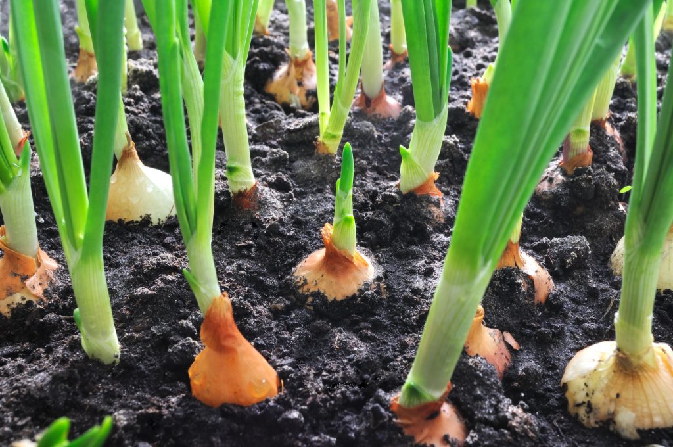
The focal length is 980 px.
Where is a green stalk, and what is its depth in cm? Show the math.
Position in the image: (235, 126)
Endpoints: (229, 54), (240, 192)
Apparent span = √((240 - 229)² + (192 - 54)²) = 138 px
Physical span ≈ 7.8 cm
Depth = focal length × physical span / apparent span = 980 × 7.8 / 138 = 55.4 cm
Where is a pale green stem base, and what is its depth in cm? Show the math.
Position in the image: (443, 333)
Endpoints: (415, 406), (468, 270)
Apparent span = √((468 - 415)² + (406 - 270)²) = 146 px
Physical span ≈ 6.2 cm
Depth = focal length × physical span / apparent span = 980 × 6.2 / 146 = 41.6 cm
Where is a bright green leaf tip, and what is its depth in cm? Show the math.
Position in the image: (346, 169)
Endpoints: (345, 192), (348, 142)
Apparent span = √((348 - 345)² + (192 - 142)²) = 50 px
Physical span ≈ 2.5 cm
Depth = focal length × physical span / apparent span = 980 × 2.5 / 50 = 49.0 cm
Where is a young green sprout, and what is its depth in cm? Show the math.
Position in the image: (338, 249)
Endpoints: (330, 300), (349, 144)
Apparent span = √((349 - 330)² + (300 - 144)²) = 157 px
Physical span ≈ 8.3 cm
Depth = focal length × physical span / apparent span = 980 × 8.3 / 157 = 51.8 cm
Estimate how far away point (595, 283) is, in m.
0.543
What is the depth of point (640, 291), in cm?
44.2
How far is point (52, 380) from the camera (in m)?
0.457
